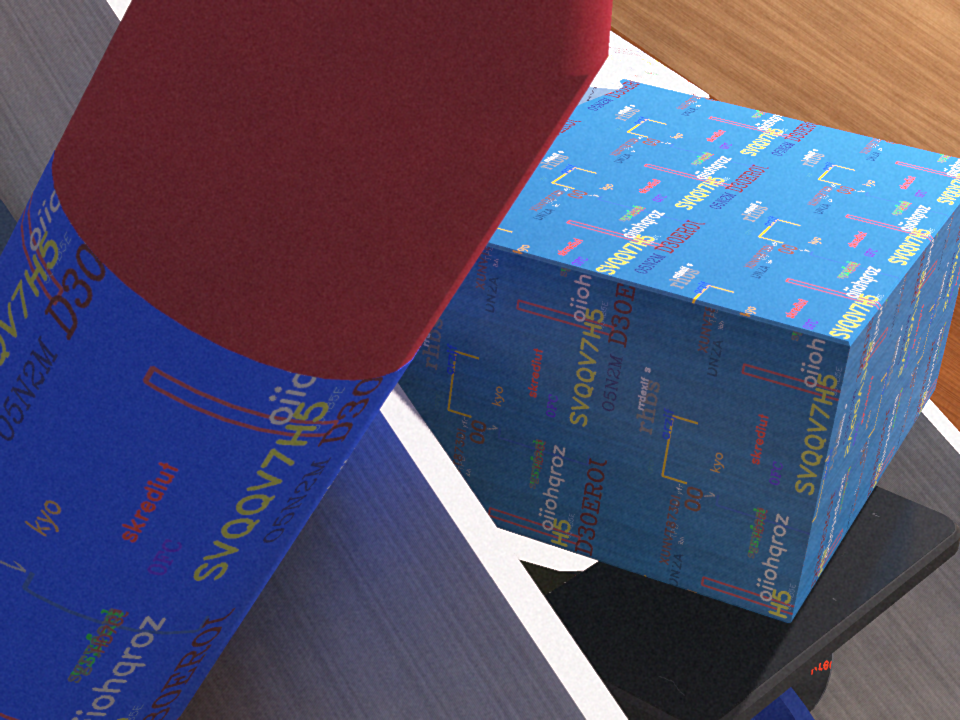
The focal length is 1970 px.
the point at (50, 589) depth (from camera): 416 mm
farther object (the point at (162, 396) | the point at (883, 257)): the point at (883, 257)
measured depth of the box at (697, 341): 469 mm
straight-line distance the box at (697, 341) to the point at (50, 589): 161 mm
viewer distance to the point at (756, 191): 545 mm
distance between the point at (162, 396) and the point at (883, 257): 207 mm
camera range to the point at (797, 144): 590 mm
